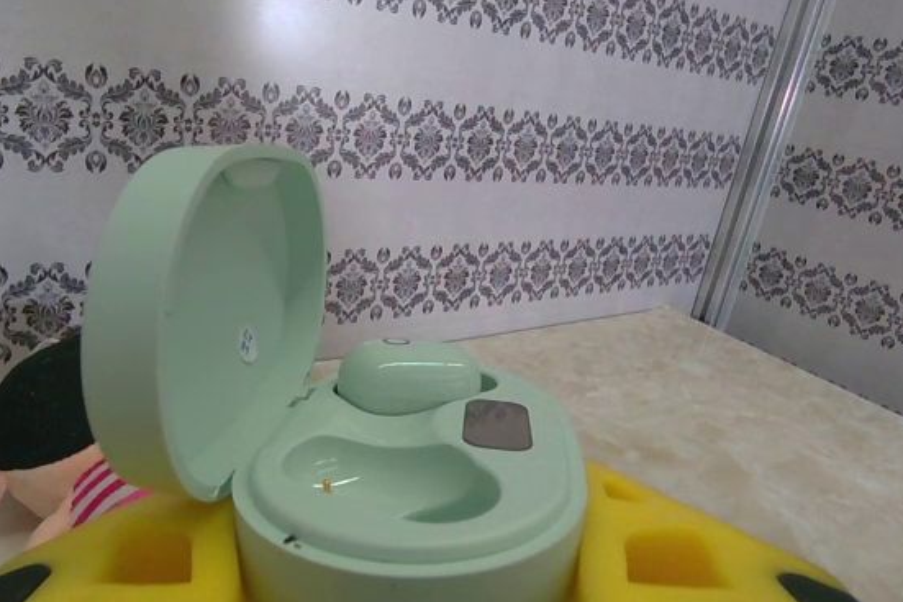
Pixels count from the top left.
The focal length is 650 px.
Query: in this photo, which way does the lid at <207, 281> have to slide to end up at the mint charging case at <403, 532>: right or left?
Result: Right.
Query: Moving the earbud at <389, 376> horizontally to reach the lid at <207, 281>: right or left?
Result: Left.
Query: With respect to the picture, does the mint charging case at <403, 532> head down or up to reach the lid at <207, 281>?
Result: Up.
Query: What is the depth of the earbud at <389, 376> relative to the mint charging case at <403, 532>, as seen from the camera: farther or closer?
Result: Farther.
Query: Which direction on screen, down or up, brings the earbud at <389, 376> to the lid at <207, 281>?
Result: Up.
